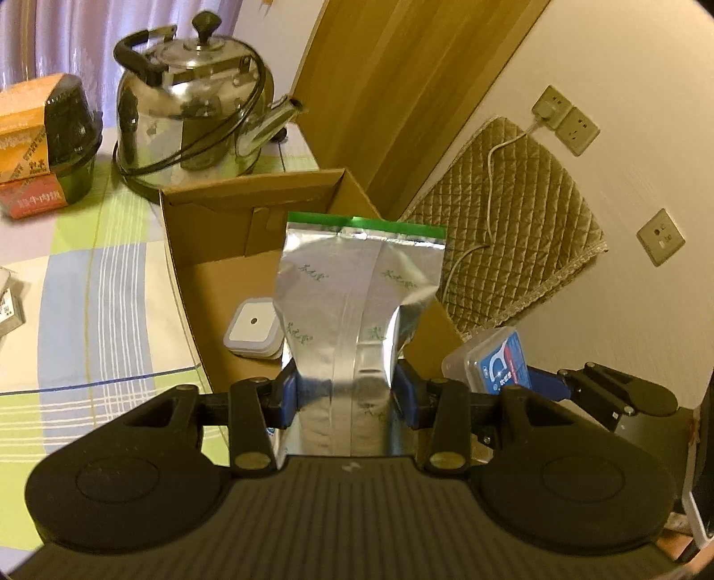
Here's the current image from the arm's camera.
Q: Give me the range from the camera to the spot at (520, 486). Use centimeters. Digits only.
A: 4.8
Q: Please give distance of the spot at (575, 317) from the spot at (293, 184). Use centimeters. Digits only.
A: 66.7
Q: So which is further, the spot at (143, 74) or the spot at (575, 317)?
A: spot at (575, 317)
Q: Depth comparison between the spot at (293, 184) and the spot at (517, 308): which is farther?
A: spot at (517, 308)
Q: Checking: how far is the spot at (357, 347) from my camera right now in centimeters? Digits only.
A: 12.2
